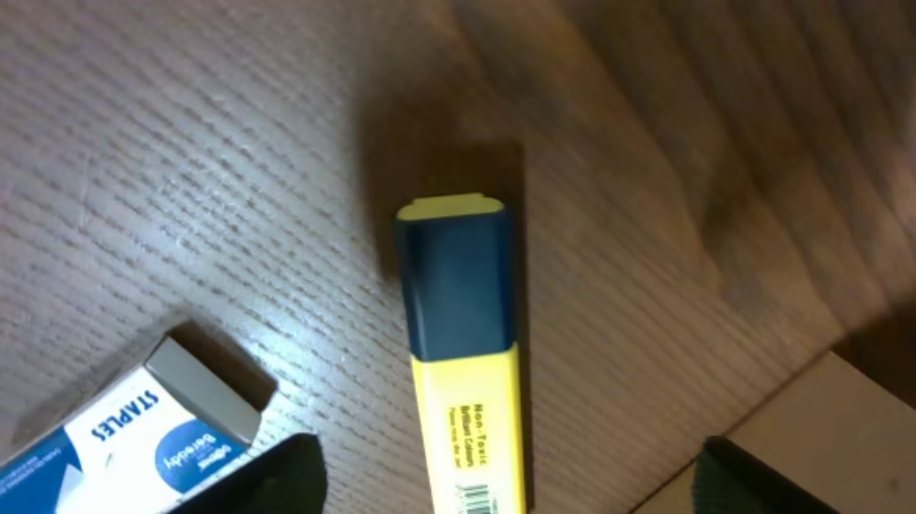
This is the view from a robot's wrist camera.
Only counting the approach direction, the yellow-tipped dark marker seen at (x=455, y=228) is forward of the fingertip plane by 25mm.
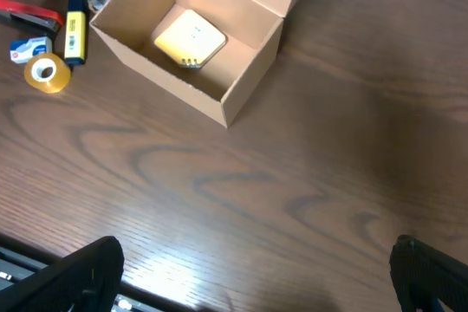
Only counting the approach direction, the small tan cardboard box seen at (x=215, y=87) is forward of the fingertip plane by 355mm.
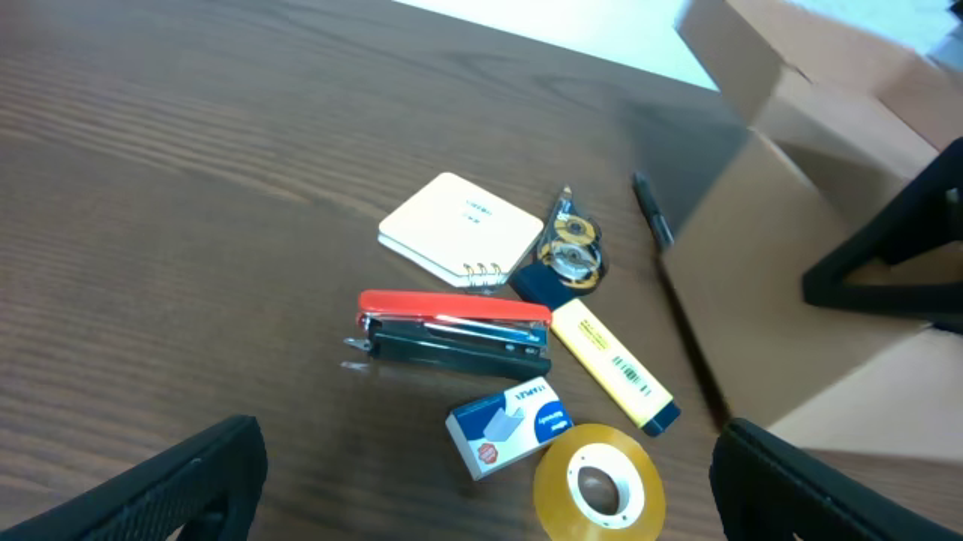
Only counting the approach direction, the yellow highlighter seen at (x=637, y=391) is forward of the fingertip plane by 128mm.
